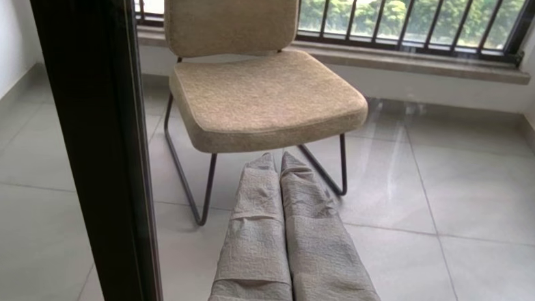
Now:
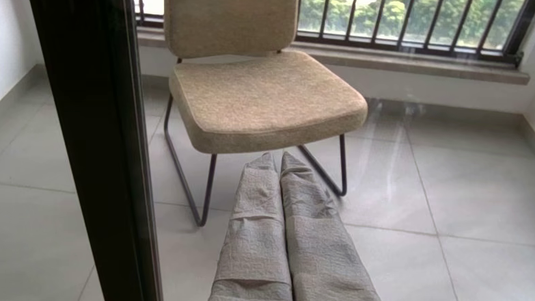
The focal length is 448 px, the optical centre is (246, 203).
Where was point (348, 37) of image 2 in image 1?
[349, 36]
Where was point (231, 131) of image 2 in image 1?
[232, 131]
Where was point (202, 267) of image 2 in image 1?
[202, 267]
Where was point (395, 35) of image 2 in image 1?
[395, 35]
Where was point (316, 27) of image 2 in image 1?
[316, 27]
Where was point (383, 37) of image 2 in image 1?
[384, 37]
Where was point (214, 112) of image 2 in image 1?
[215, 111]
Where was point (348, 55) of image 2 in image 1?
[349, 55]
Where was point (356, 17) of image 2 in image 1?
[356, 16]
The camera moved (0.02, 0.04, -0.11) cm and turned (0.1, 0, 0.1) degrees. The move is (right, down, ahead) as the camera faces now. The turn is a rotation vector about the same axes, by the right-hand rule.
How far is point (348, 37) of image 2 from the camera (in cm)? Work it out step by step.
Match in image 1: (349, 36)
Lens distortion: small
Corrected for the turn = (349, 36) rotated by (-0.1, 0, -0.1) degrees = (349, 37)
Disparity in x = 349 - 348 = 1 px, too small to triangulate
Estimated depth ≈ 215.9 cm
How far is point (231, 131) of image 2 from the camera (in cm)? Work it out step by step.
Match in image 1: (232, 131)
Lens distortion: small
Corrected for the turn = (232, 131) rotated by (-0.1, 0, -0.1) degrees = (232, 132)
Disparity in x = 232 - 231 = 1 px, too small to triangulate
Estimated depth ≈ 139.1 cm
